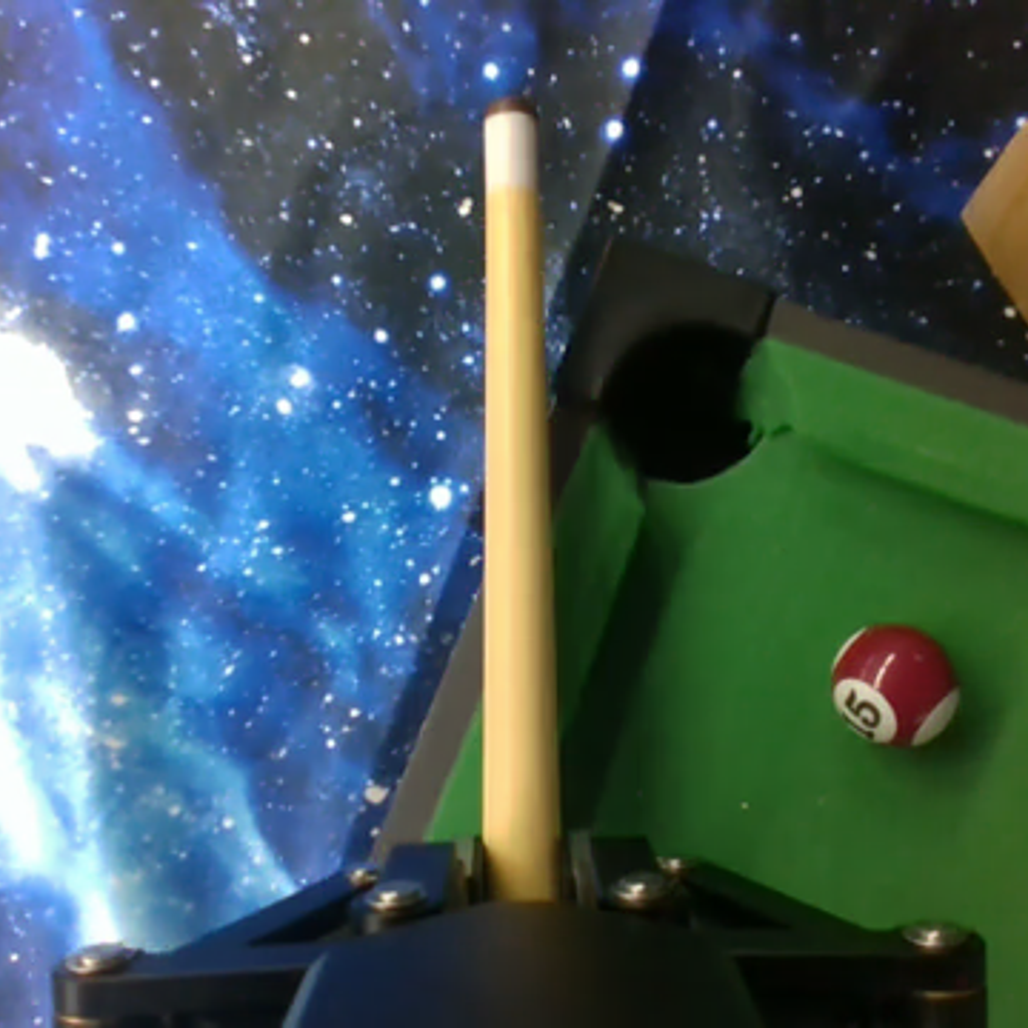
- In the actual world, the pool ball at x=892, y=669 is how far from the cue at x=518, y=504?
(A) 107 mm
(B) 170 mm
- (A)
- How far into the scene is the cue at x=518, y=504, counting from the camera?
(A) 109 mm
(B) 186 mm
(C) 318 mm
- (B)
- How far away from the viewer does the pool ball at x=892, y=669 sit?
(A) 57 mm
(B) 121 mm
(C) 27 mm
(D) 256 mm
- (D)
